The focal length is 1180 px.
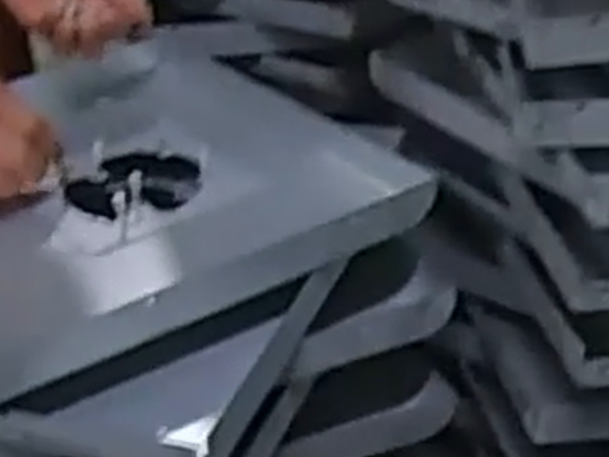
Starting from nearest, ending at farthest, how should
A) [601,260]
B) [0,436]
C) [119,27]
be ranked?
[0,436] → [601,260] → [119,27]

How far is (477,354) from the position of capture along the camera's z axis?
82.3 cm

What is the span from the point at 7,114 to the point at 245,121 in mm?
162

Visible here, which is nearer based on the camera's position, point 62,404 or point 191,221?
point 62,404

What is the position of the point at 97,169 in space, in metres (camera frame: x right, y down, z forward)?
(-0.134, -0.038, 0.759)

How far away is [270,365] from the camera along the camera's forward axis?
0.613 metres

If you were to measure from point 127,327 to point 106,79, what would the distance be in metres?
0.292

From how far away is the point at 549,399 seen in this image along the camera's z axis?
714 millimetres

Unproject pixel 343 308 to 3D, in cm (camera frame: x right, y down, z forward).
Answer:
(2.2, 4.7, 68.7)

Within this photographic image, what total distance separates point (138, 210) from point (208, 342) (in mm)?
121

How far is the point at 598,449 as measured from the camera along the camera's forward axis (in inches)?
28.22

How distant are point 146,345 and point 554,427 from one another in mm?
244

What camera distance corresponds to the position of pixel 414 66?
0.821 meters

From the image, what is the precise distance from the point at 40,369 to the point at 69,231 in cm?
12.8

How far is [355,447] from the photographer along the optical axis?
2.233 ft

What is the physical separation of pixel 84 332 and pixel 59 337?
0.045 feet

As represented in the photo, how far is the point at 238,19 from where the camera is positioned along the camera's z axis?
0.907m

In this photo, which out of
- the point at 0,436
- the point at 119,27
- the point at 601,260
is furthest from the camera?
the point at 119,27

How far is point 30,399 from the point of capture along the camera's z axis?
1.913 ft

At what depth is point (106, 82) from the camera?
2.829 feet

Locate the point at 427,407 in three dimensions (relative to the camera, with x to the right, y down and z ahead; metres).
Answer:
(0.073, 0.107, 0.713)

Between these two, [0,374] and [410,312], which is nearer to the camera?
[0,374]

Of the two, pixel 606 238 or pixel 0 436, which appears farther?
pixel 606 238
